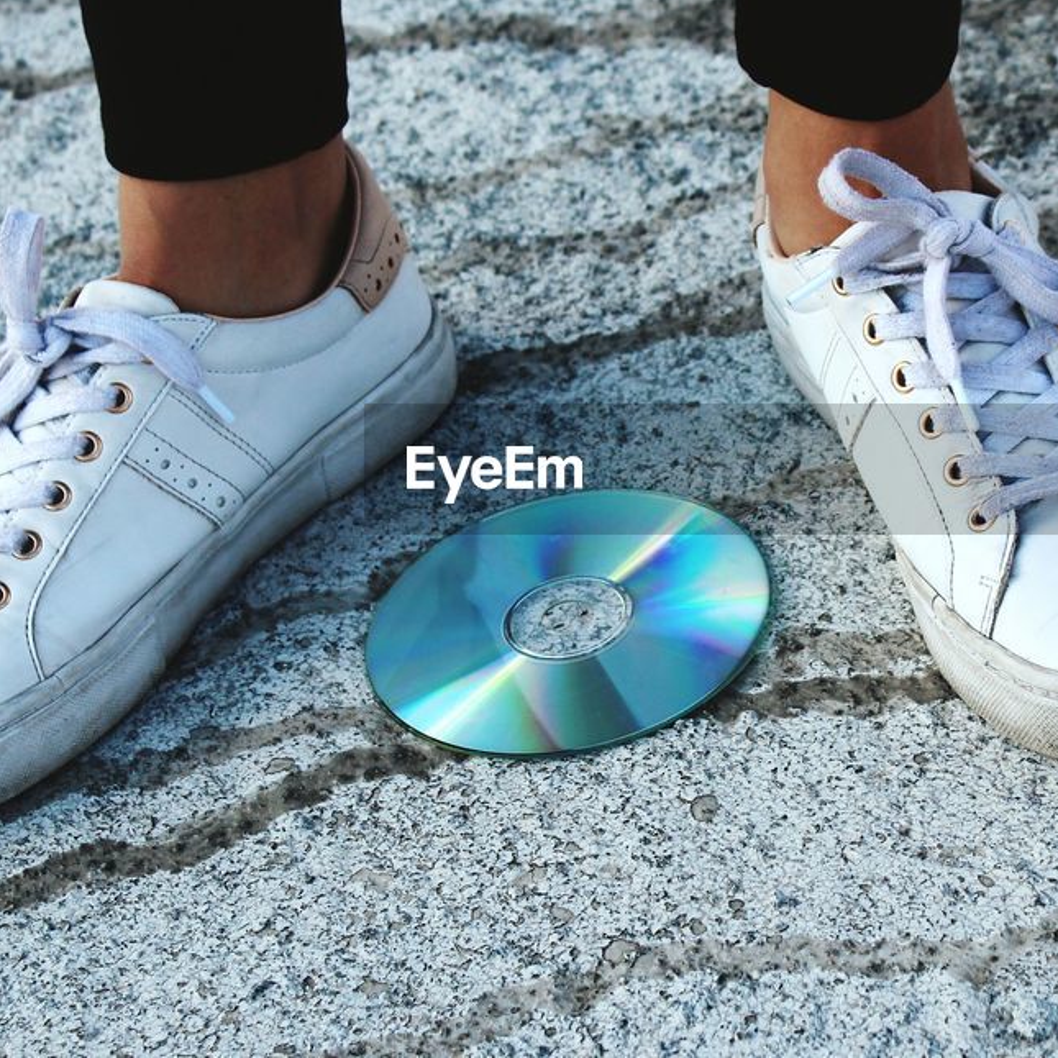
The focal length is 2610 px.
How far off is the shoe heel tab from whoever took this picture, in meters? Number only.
0.792
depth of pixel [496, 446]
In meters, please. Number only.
0.841
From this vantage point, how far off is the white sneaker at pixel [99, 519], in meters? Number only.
0.743
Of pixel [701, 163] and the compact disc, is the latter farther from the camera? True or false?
False
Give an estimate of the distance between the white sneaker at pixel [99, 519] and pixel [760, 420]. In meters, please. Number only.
0.216
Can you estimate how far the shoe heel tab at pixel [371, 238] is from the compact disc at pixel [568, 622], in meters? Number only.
0.133
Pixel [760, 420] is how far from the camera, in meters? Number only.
0.840
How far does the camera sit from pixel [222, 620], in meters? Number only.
0.786
